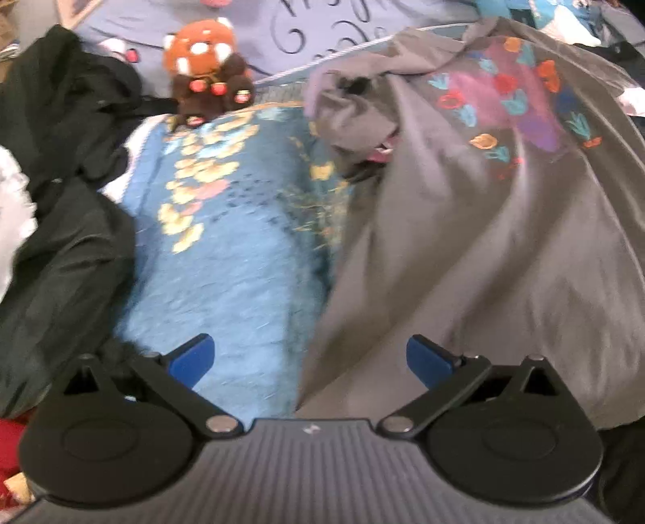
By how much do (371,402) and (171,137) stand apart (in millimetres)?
622

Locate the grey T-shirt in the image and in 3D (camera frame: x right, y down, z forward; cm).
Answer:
(463, 250), at (11.8, -1.0, 21.3)

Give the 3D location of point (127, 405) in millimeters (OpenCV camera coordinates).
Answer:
(-46, 35, 59)

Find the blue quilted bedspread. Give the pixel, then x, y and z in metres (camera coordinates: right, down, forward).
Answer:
[226, 258], at (-0.092, -0.005, 0.316)

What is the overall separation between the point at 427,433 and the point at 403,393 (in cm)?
14.3

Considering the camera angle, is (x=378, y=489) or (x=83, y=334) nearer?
(x=378, y=489)

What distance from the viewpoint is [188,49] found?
1.399 ft

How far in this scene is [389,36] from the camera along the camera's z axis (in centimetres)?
52.1

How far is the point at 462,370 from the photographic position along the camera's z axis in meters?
0.084

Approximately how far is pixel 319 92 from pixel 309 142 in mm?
147

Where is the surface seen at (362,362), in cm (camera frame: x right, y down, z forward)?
(3.7, 7.2, 20.9)

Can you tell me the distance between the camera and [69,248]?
0.949 feet

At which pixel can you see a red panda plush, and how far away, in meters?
(207,68), 0.466 meters

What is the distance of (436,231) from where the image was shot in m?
0.236

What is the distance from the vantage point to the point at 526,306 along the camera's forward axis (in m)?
0.172

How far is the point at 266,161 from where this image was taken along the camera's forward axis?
0.408m

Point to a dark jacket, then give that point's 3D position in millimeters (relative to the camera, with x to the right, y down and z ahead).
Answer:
[60, 181], at (-443, -144, 377)

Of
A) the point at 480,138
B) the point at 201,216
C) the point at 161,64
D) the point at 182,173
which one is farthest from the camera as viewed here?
the point at 161,64

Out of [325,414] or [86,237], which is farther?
[86,237]

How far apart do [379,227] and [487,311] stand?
0.113 metres

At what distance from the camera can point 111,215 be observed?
332 millimetres
